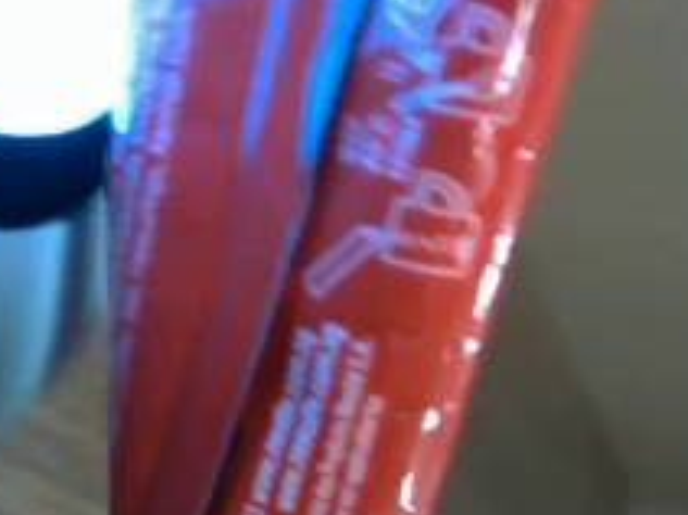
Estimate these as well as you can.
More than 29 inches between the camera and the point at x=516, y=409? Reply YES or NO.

NO

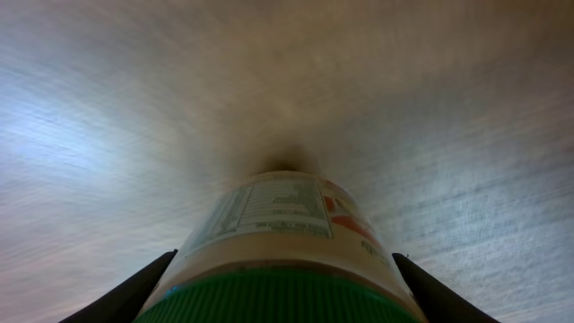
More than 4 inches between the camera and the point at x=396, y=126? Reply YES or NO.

YES

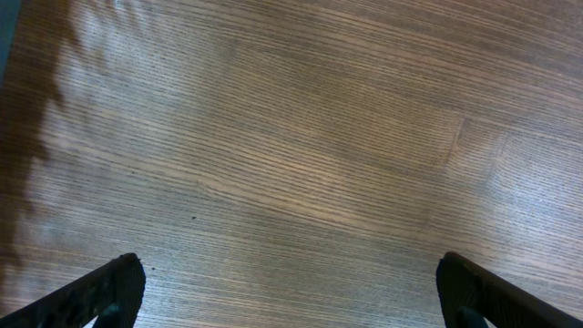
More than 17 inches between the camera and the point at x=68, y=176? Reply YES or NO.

NO

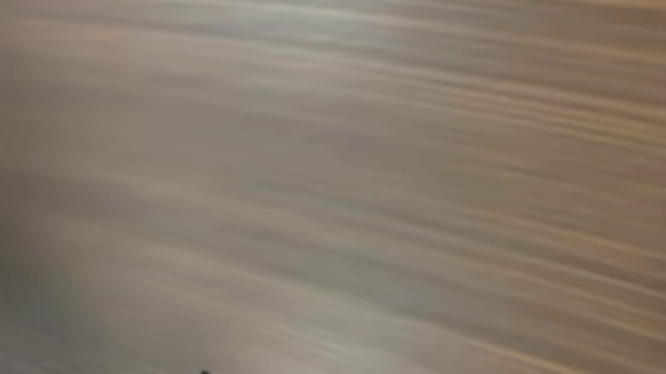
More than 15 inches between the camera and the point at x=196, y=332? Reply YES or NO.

NO

